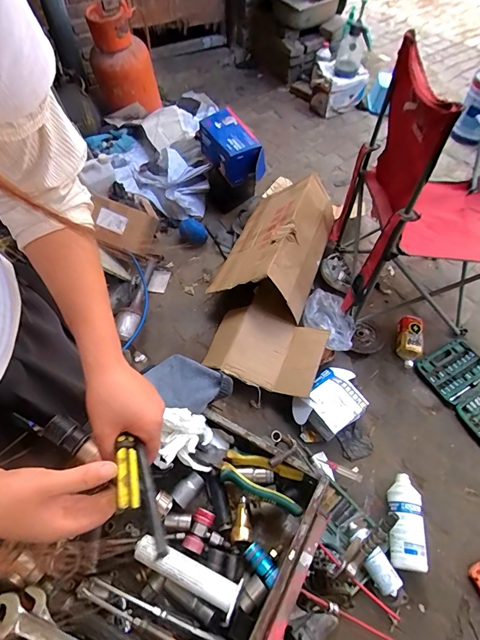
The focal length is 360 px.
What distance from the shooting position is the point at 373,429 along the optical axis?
4.194 feet

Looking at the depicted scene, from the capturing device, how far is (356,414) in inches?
48.02

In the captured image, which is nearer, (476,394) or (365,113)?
(476,394)

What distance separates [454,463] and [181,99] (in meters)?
2.613

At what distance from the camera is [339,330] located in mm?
1403

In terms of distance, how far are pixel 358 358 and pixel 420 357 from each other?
23.1cm

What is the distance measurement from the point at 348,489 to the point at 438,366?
0.599m

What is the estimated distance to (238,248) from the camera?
1.618 m

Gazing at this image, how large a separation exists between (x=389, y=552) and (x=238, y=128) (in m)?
1.695

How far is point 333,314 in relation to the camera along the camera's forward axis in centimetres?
143.9

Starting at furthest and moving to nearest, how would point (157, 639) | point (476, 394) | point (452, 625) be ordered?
1. point (476, 394)
2. point (452, 625)
3. point (157, 639)

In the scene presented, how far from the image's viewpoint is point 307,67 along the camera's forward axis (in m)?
2.275

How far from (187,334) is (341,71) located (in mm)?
1855

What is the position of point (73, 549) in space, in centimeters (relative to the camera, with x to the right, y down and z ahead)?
(-23.2, 32.0, 50.4)

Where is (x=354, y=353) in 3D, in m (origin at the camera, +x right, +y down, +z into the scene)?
(0.457, 0.133, 1.446)

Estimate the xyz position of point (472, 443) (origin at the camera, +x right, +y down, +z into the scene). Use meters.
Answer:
(0.809, 0.429, 1.260)

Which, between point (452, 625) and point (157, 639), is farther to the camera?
point (452, 625)

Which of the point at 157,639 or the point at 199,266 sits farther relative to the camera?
the point at 199,266

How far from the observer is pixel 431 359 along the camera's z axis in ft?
4.606

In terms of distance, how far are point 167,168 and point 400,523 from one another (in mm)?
1726

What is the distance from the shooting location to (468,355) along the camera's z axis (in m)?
1.409

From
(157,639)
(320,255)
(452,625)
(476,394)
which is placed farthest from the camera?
(320,255)

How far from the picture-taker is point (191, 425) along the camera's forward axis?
54.0 centimetres
